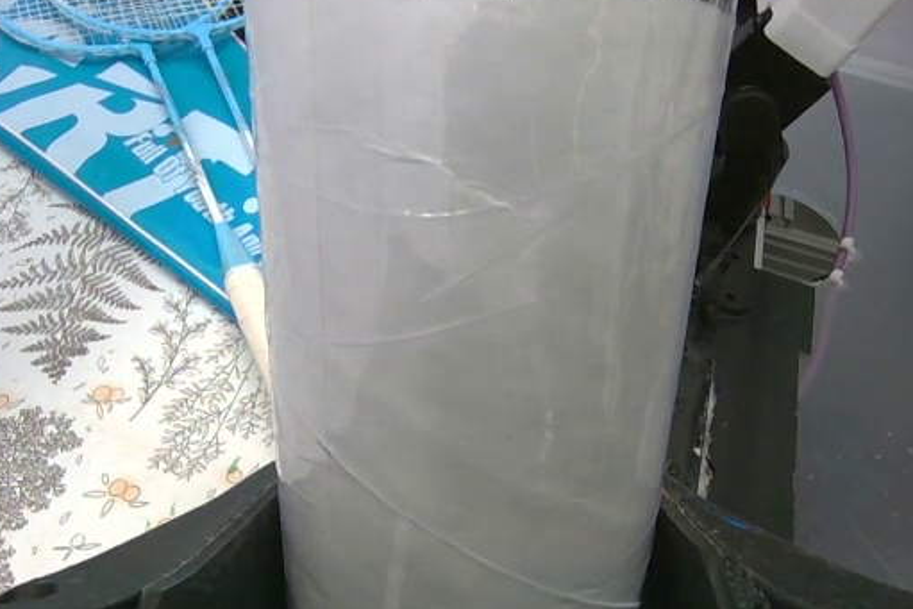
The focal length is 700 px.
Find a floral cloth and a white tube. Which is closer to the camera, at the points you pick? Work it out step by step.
Floral cloth: at (92, 400), depth ≈ 38.8 cm
White tube: at (485, 118), depth ≈ 7.0 cm
Comparison: 7.0 < 38.8
Closer to the camera: white tube
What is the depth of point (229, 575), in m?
0.09
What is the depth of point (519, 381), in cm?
8.0
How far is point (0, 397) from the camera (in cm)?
38.3
